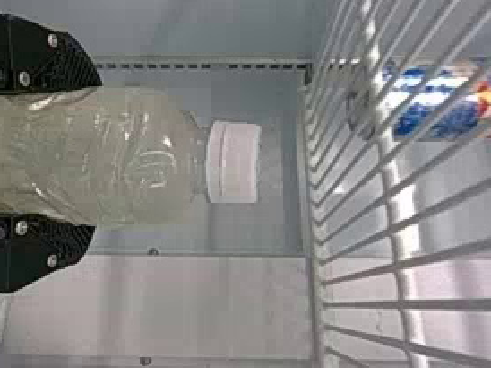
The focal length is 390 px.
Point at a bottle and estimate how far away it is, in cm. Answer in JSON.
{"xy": [94, 157], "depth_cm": 13.5}
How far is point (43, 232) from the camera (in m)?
0.14
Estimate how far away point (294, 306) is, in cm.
33.8
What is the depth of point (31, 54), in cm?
13.7
